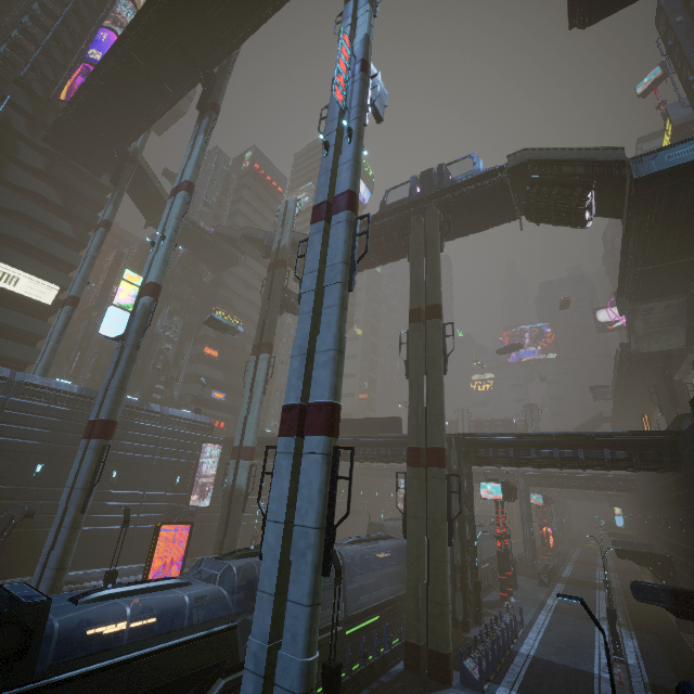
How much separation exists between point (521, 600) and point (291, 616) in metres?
30.6

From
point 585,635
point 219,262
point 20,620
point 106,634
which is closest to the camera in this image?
point 20,620

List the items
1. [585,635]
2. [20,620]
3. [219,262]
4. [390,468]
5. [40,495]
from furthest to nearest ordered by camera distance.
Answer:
[390,468], [219,262], [40,495], [585,635], [20,620]

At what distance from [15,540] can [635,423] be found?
284 ft

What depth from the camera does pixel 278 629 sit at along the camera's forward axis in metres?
9.65

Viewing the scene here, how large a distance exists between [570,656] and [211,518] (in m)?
32.6

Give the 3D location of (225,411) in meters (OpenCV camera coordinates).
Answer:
(-18.47, 9.77, 52.53)

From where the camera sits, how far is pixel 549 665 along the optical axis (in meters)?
18.2

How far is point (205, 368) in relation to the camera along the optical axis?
165ft

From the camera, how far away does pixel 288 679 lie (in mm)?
8609

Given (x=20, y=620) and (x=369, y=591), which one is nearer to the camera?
(x=20, y=620)

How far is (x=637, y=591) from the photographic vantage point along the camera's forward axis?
1499cm

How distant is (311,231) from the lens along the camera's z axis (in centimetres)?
1489

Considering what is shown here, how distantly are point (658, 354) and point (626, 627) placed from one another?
25082 millimetres

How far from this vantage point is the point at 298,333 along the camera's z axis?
13.1 m

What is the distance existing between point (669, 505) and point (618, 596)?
16.8 m

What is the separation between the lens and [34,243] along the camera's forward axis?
37.5 metres

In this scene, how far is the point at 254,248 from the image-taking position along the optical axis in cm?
4591

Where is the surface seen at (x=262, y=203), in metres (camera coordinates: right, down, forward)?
(-16.06, -27.46, 66.31)

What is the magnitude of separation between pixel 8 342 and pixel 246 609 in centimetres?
3873

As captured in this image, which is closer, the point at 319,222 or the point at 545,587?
the point at 319,222

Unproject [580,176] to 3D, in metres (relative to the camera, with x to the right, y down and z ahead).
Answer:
(15.25, -11.14, 22.64)

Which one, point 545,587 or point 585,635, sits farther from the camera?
point 545,587
